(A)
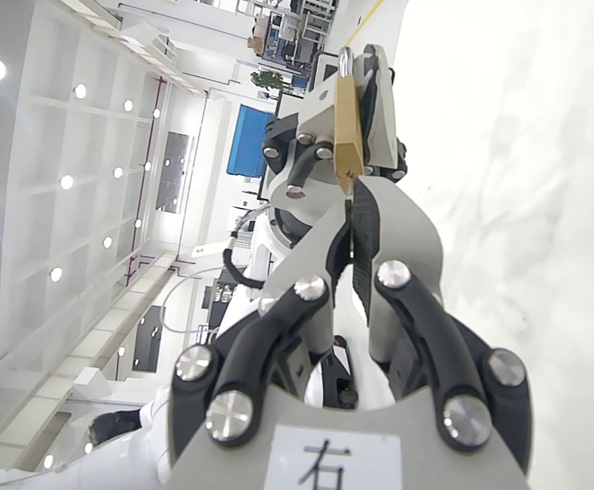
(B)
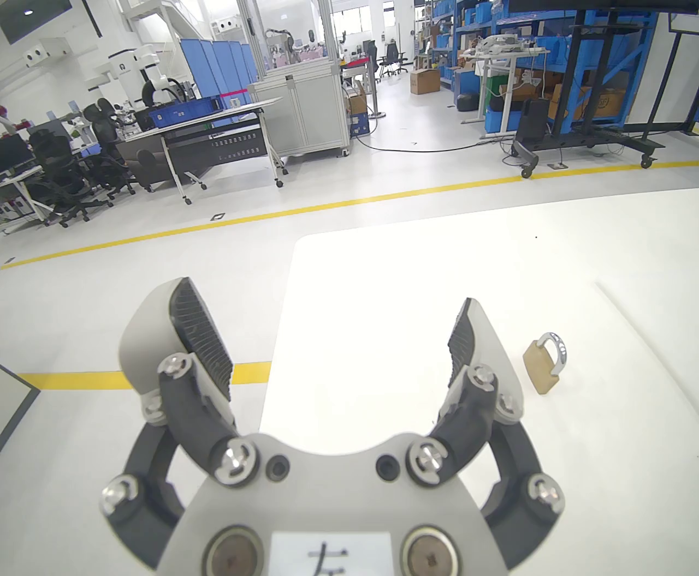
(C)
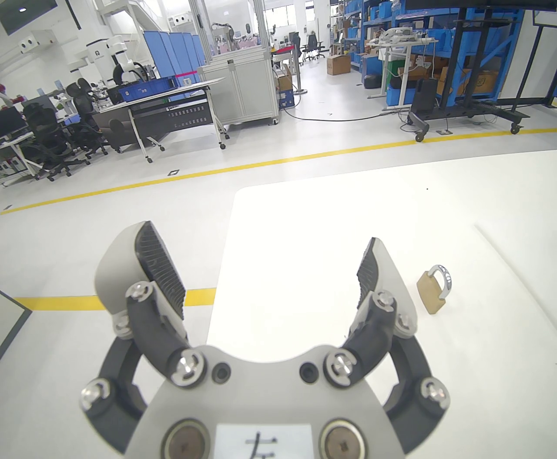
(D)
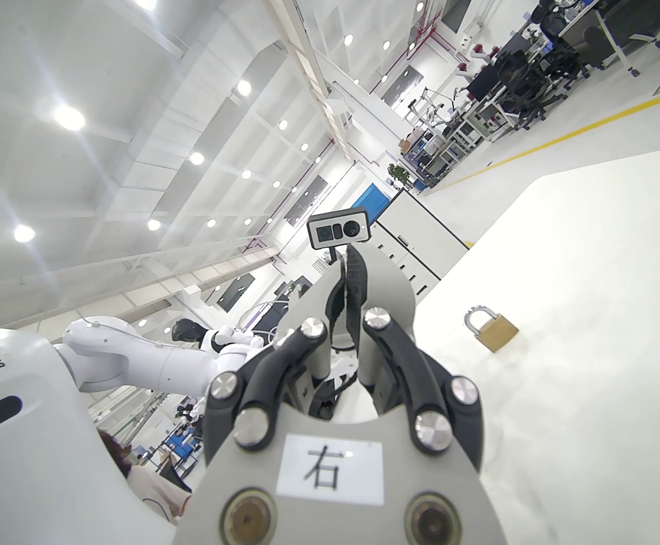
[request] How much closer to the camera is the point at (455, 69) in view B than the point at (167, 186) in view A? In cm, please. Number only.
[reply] 289.8
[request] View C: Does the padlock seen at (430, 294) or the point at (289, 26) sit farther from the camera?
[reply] point at (289, 26)
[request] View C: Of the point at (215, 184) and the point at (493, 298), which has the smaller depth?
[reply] point at (493, 298)
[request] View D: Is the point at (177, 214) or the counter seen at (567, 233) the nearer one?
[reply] counter seen at (567, 233)
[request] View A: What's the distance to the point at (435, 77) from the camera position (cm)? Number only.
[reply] 39.1
